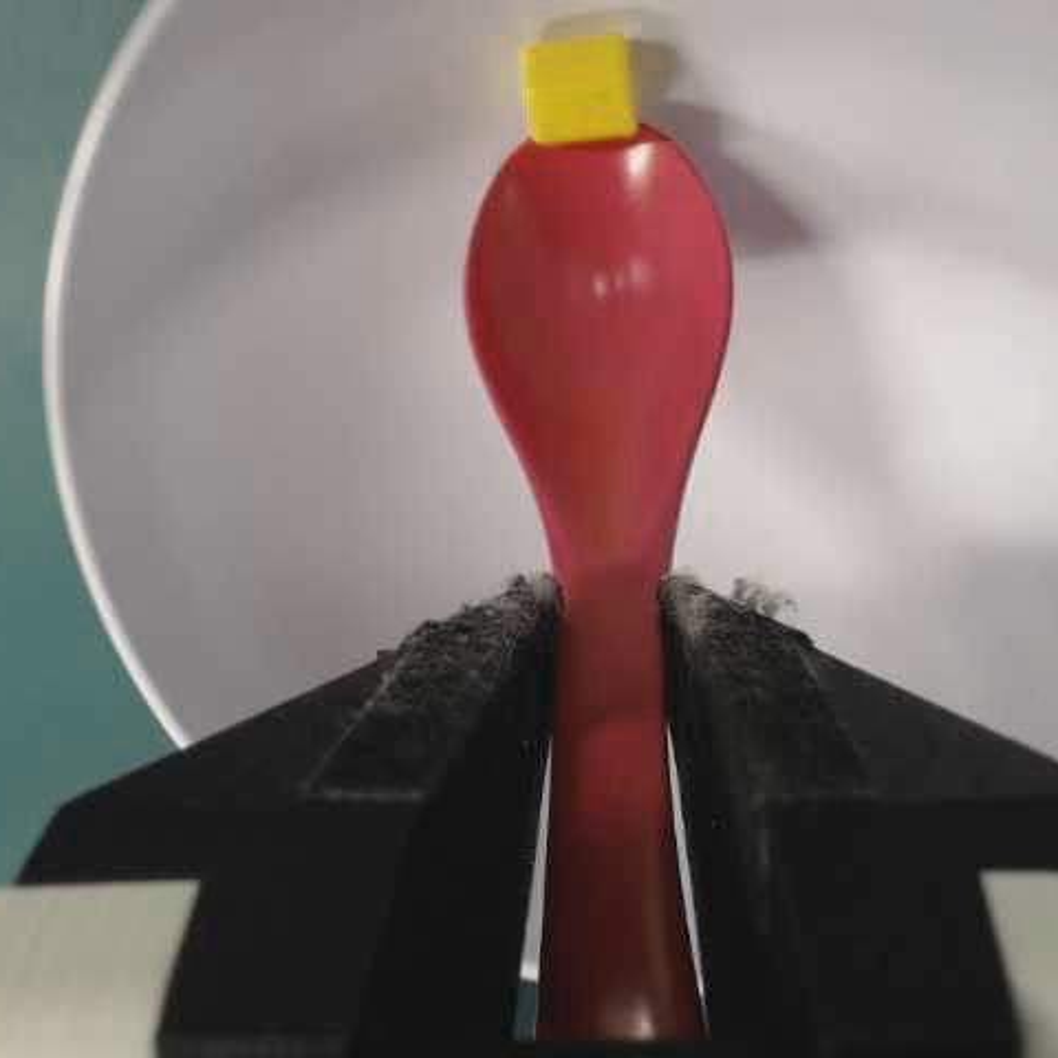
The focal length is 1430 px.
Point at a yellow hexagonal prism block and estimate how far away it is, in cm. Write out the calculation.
Pixel: (578, 89)
Opposite edges: (523, 92), (633, 85)
Span in pixels = sqrt((633 - 523)**2 + (92 - 85)**2) = 110 px
Actual span ~ 1.4 cm
Distance from the camera = focal length * actual span / span in pixels = 1430 * 1.4 / 110 = 18.2 cm
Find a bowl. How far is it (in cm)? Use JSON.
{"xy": [995, 397], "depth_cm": 20.4}
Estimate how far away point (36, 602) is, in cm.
27.3
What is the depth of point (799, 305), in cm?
21.7
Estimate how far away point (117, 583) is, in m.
0.193
